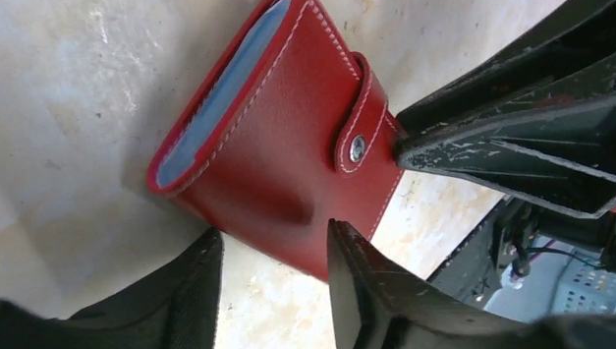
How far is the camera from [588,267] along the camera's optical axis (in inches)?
29.25

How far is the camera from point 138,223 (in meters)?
0.126

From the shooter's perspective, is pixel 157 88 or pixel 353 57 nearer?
pixel 157 88

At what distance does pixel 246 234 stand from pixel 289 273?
62mm

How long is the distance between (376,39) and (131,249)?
0.131 m

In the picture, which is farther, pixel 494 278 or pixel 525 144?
pixel 494 278

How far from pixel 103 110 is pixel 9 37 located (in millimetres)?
27

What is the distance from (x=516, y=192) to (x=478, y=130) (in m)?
0.037

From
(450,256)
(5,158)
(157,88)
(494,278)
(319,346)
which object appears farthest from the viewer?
(494,278)

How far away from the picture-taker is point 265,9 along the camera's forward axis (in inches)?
5.16

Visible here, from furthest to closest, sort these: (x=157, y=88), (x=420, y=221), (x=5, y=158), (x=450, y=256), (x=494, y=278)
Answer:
(x=494, y=278) > (x=450, y=256) > (x=420, y=221) > (x=157, y=88) > (x=5, y=158)

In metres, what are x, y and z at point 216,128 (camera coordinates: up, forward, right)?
(0.012, 0.113, -0.025)

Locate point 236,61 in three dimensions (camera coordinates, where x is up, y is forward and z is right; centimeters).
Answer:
(3.4, 12.5, -2.2)

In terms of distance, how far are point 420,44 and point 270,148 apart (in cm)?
12.5

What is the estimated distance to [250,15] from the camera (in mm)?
134

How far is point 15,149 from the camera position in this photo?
9.5 cm

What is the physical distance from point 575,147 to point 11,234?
7.29 inches

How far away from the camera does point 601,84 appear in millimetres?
135

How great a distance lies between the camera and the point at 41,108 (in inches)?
3.82

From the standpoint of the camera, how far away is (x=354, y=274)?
0.107m

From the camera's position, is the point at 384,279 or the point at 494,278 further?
the point at 494,278

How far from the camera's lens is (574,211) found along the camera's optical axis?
17.6 centimetres

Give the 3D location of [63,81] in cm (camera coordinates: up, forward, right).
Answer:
(2.3, 9.9, -6.0)
